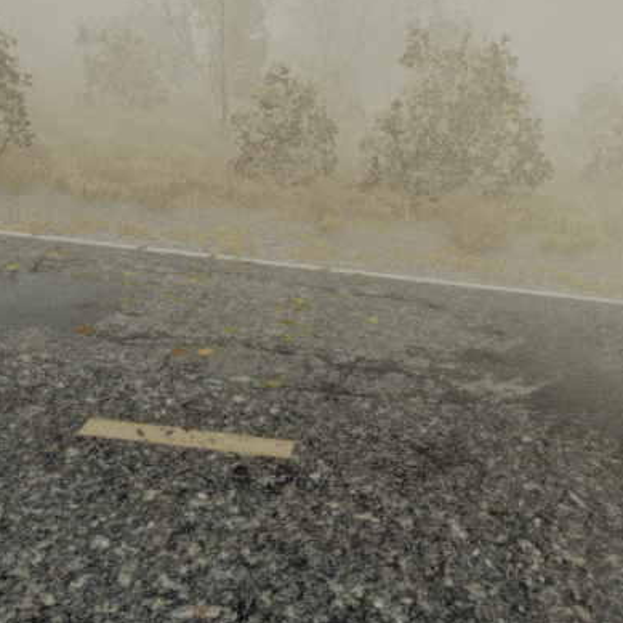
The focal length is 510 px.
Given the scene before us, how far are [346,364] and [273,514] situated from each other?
5.89ft

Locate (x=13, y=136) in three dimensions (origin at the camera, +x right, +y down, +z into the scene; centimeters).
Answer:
(-552, -327, 1006)

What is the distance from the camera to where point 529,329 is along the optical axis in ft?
18.4

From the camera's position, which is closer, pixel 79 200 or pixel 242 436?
pixel 242 436

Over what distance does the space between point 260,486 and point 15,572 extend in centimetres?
136

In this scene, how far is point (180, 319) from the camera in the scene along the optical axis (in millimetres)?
5298

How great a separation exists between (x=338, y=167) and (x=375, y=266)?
15.1 ft

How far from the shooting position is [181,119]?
16.8 meters

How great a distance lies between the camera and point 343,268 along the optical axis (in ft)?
23.9

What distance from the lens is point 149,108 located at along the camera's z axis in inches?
646

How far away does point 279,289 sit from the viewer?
20.2 ft

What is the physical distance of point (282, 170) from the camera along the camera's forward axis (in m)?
11.2

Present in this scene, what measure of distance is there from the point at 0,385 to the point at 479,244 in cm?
702

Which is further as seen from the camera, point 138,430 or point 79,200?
point 79,200

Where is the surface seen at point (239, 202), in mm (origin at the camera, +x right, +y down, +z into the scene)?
(-1307, -2031, 9668)

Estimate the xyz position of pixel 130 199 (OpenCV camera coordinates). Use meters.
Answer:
(-3.24, -2.04, 9.59)

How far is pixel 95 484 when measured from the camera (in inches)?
132

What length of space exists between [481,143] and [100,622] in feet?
32.1

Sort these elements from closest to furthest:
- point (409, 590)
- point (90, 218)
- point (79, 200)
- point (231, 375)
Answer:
point (409, 590) < point (231, 375) < point (90, 218) < point (79, 200)

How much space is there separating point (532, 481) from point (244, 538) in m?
2.00

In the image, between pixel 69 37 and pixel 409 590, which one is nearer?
pixel 409 590

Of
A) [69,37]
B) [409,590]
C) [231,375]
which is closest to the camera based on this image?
[409,590]

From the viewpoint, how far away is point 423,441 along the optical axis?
12.5 ft
